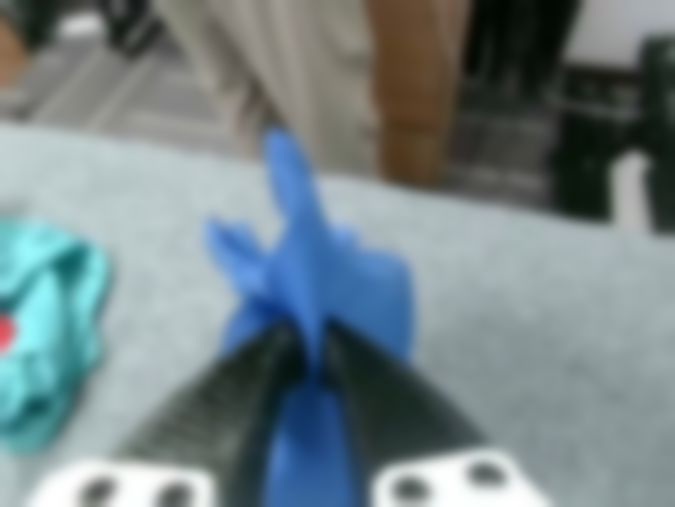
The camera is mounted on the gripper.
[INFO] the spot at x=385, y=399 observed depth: 9.8 centimeters.
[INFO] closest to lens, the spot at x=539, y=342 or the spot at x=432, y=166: The spot at x=539, y=342.
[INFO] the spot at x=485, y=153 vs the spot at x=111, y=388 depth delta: 85.4 centimeters.
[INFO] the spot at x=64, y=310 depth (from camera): 42.3 centimeters.
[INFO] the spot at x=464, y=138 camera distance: 129.1 centimeters.
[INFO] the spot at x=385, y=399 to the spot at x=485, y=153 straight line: 125.2 centimeters.
